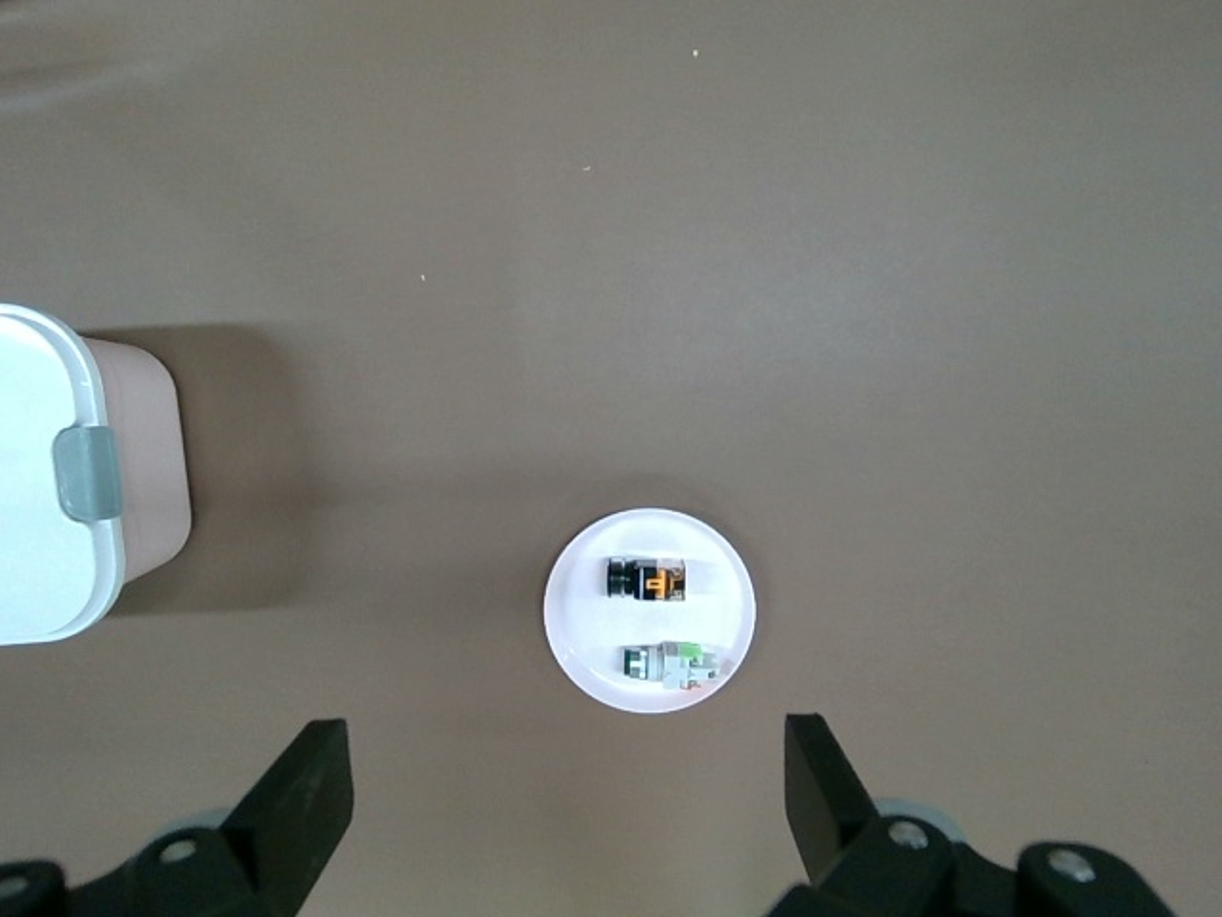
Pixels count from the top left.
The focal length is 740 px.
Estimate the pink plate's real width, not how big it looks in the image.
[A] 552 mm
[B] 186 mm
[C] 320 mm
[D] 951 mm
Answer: B
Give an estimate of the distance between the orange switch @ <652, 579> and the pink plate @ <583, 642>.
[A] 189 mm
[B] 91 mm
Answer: B
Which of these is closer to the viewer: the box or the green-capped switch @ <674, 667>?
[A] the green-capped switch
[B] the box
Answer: B
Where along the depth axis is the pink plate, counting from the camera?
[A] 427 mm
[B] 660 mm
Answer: B
